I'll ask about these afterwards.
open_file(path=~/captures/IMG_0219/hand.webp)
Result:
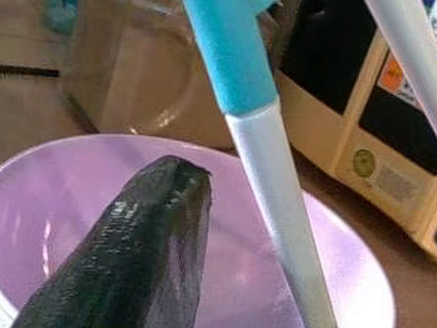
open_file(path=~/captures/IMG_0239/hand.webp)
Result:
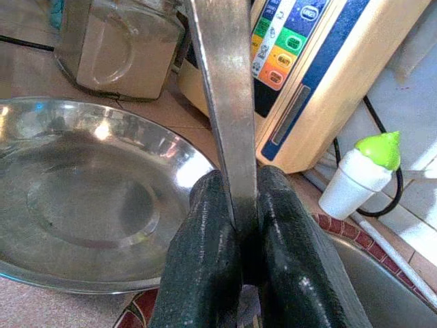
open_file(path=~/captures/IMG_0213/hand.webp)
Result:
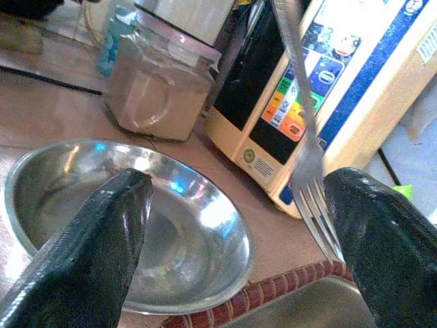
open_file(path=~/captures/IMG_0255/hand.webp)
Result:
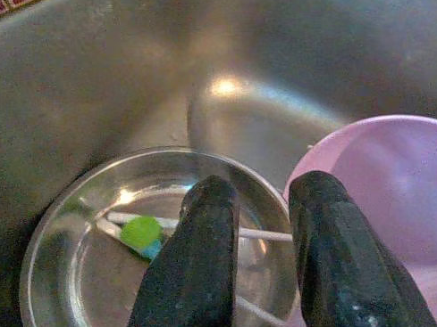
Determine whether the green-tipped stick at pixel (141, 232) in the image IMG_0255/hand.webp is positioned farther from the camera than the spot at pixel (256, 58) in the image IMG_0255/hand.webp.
No
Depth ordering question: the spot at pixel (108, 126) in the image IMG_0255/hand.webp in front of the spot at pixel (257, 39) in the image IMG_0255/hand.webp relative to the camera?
Yes
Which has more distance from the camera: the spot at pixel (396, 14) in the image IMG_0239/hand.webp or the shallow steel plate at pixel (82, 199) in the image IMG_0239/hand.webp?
spot at pixel (396, 14) in the image IMG_0239/hand.webp
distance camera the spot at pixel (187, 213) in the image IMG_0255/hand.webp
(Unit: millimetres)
80
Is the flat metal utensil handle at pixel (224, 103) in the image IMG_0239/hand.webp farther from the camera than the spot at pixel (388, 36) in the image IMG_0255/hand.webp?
No
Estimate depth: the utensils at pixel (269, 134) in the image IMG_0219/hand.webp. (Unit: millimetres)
72
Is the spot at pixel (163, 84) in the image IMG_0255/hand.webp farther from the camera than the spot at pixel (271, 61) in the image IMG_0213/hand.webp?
No
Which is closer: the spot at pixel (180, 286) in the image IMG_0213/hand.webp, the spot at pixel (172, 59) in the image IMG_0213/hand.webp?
spot at pixel (180, 286) in the image IMG_0213/hand.webp
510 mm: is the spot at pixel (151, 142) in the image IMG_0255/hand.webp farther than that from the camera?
No
